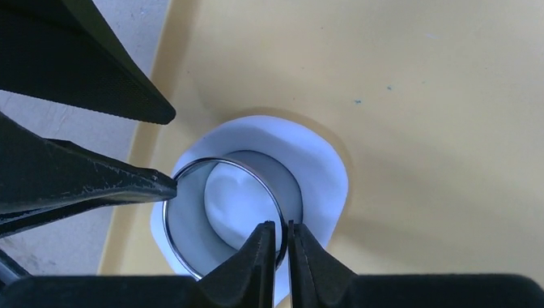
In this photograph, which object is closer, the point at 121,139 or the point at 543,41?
the point at 543,41

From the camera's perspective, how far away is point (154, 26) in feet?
0.621

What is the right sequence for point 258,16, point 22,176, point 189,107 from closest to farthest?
1. point 22,176
2. point 258,16
3. point 189,107

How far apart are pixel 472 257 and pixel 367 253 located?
45 millimetres

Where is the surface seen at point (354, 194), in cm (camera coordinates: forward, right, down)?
(16.2, 3.8, 1.9)

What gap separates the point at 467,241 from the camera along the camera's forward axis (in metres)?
0.147

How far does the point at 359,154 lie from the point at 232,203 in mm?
67

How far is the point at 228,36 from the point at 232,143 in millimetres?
52

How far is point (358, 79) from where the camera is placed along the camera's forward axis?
15.3 centimetres

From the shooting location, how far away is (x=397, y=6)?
14.2cm

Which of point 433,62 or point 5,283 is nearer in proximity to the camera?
point 433,62

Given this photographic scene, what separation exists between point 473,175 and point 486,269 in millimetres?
42

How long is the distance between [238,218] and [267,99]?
0.061m

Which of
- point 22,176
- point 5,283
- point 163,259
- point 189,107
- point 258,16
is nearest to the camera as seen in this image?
point 22,176

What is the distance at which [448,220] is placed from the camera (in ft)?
0.486

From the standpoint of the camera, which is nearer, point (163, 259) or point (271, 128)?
point (271, 128)

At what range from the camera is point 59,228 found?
24.6 centimetres

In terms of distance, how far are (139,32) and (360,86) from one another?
122mm

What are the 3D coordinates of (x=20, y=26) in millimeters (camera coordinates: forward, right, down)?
(99, -69, -35)

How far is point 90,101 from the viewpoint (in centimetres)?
14.1

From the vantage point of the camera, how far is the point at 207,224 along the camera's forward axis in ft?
0.603

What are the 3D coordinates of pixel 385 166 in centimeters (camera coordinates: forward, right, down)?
(15.4, 5.1, 0.6)

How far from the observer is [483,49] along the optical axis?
0.133m
